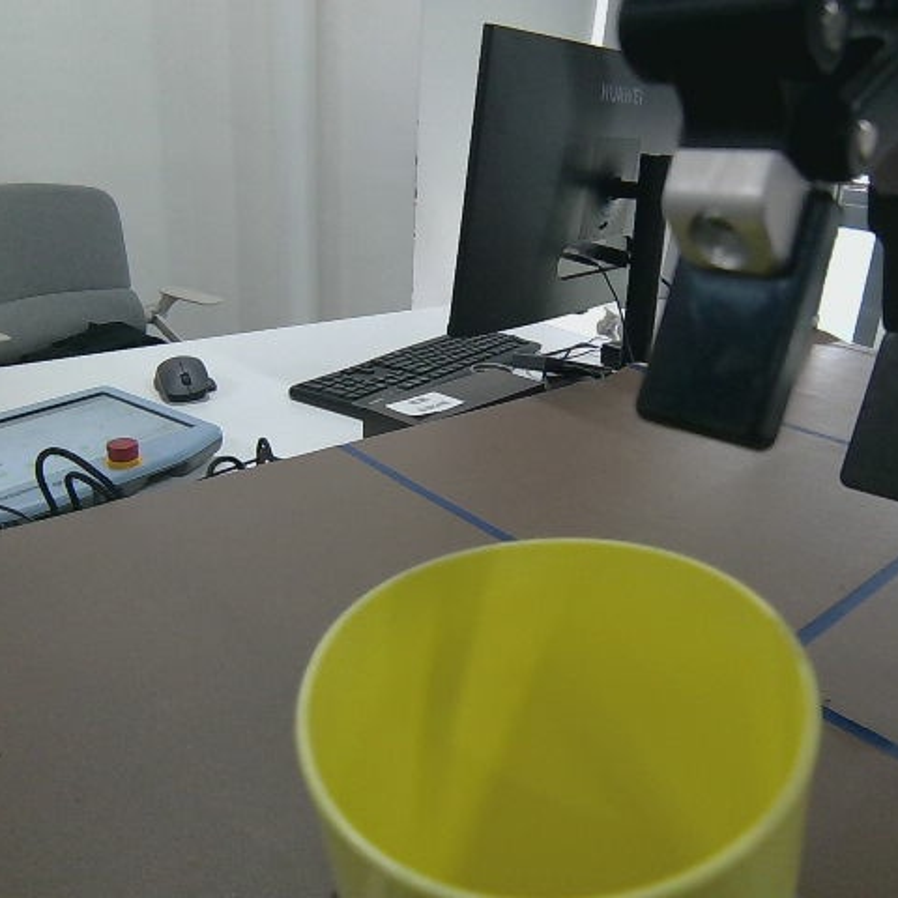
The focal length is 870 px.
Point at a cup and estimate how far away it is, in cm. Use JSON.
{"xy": [558, 719], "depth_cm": 15.8}
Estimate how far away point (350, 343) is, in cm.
139.7
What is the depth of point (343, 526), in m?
0.603
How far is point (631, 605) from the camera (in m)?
0.151
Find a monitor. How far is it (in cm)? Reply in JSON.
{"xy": [547, 171], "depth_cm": 98.6}
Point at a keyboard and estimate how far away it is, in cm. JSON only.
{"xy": [418, 365], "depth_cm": 124.8}
